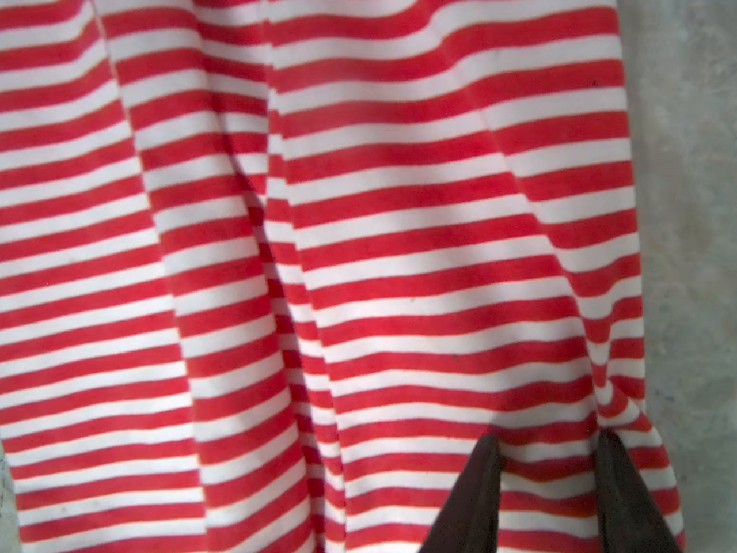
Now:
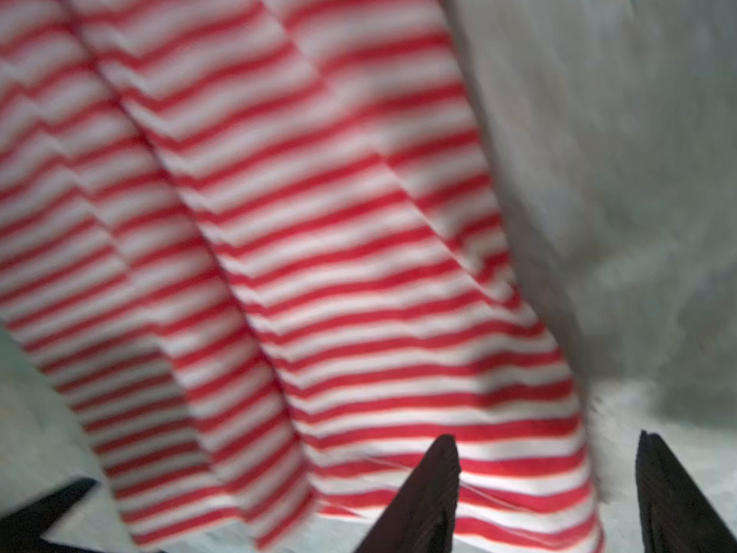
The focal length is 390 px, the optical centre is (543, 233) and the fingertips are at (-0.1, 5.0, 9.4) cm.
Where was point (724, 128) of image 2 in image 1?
out of view
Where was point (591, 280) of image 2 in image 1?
[721, 419]
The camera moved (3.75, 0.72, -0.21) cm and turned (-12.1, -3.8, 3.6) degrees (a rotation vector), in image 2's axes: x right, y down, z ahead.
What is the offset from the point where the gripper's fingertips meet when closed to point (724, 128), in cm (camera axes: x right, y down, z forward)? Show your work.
Same point in image 1: out of view, so can't triangulate
Depth ≈ 7.8 cm
Right of the camera = (x - centre x) * depth / focal length = (724 - 543) * 7.8 / 390 = 3.6 cm
Down from the camera = (y - centre y) * depth / focal length = (128 - 233) * 7.8 / 390 = -2.1 cm
Offset = (right, down, depth) - fingertips = (3.6, -2.1, 7.8) - (-0.1, 5.0, 9.4) = (3.7, -7.1, -1.6) cm
Is that point where the fingertips would close? no
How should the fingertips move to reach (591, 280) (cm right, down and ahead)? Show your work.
Same point in image 1: (721, 419)
Lens distortion: small
Corrected for the turn = (721, 419) rotated by (12.1, 3.8, -3.6) degrees = (748, 319)
Parallax in x = 748 - 591 = 157 px
Pixels from centre = 748 - 543 = 205 px
Depth = (focal length * move right - pixels from centre * move ahead) / parallax = (390 * 3.75 - 205 * (-0.21)) / 157 = (1462.5 - (-43.05)) / 157 = 1505.55 / 157 = 9.6 cm
Right of the camera = (x - centre x) * depth / focal length = (591 - 543) * 9.6 / 390 = 1.2 cm
Down from the camera = (y - centre y) * depth / focal length = (280 - 233) * 9.6 / 390 = 1.2 cm
Offset = (right, down, depth) - fingertips = (1.2, 1.2, 9.6) - (-0.1, 5.0, 9.4) = (1.3, -3.8, 0.2) cm
Is that point where the fingertips would close? no
